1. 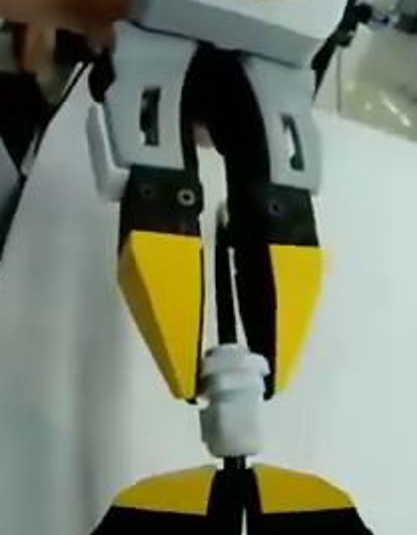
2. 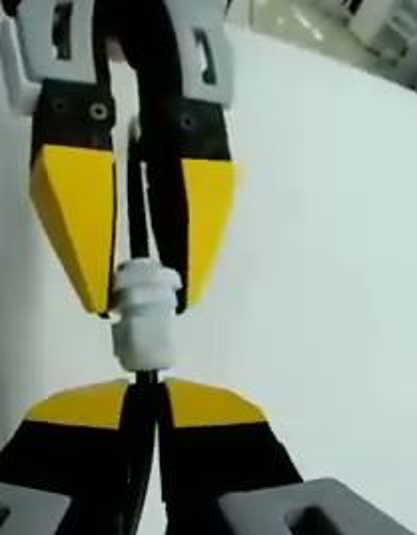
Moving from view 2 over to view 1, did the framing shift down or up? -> up
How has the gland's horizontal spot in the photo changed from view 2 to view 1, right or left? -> right
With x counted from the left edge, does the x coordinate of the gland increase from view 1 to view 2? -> no
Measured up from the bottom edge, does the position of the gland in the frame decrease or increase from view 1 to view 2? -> increase
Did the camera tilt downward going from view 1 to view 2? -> yes
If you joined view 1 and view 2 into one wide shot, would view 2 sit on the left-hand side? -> no
